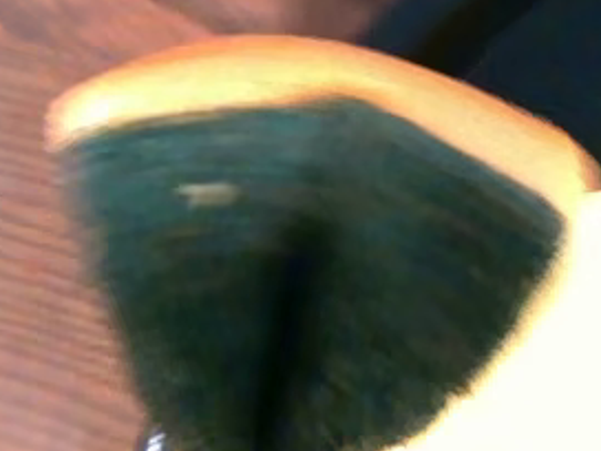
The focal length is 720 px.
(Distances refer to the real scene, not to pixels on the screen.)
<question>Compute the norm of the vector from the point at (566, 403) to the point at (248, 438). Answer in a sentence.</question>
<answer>Taking depth into account, the point at (566, 403) and the point at (248, 438) are 0.081 m apart.</answer>
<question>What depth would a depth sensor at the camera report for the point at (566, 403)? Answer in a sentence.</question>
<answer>The point at (566, 403) has a depth from the camera of 0.135 m.</answer>
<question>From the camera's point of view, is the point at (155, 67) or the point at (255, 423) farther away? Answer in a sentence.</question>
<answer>Of the point at (255, 423) and the point at (155, 67), the one sitting further away is the point at (155, 67).</answer>
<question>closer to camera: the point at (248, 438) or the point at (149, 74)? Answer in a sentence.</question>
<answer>For the point at (248, 438) versus the point at (149, 74), closer to the camera is the point at (248, 438).</answer>
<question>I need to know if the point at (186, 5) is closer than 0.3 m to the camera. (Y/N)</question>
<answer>Y</answer>
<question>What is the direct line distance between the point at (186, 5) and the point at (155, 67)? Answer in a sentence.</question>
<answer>The point at (186, 5) and the point at (155, 67) are 0.014 m apart.</answer>
